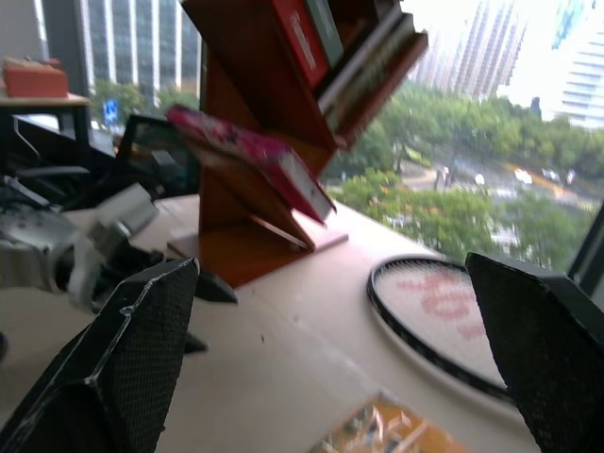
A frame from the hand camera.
- Which one's further back, the spot at pixel (377, 66) or the spot at pixel (543, 399)? Return JSON.
- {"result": "spot at pixel (377, 66)"}
- Which one is more in the foreground, the spot at pixel (148, 214) or the spot at pixel (359, 34)? Return JSON.
- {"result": "spot at pixel (148, 214)"}
- For this image, determine the depth of the spot at pixel (350, 341). I need it in cm. Return JSON.
- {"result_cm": 43.0}
- Let me know the depth of the spot at pixel (372, 296). I need it in cm. Return JSON.
- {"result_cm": 49.6}
- Tell me the distance from the viewpoint to the spot at pixel (156, 273). I need it in cm. Return JSON.
- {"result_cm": 8.5}
- How far is the spot at pixel (350, 341) from the spot at pixel (359, 34), in cm? Return JSON.
- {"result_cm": 40.0}
